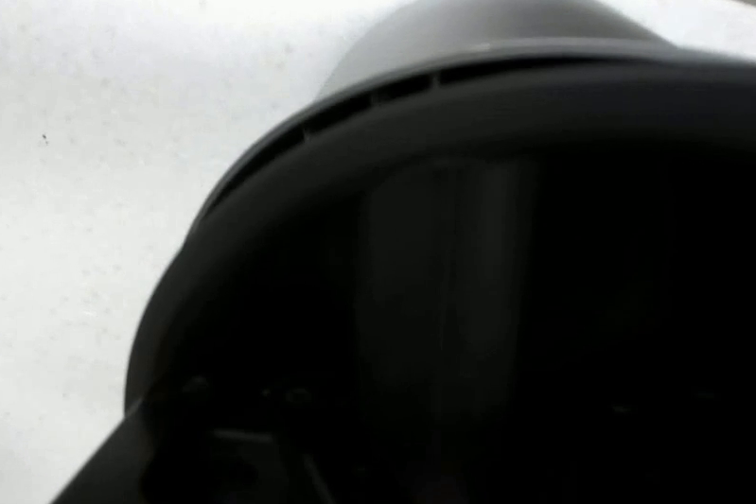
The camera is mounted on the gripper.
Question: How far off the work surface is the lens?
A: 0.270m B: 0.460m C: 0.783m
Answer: A

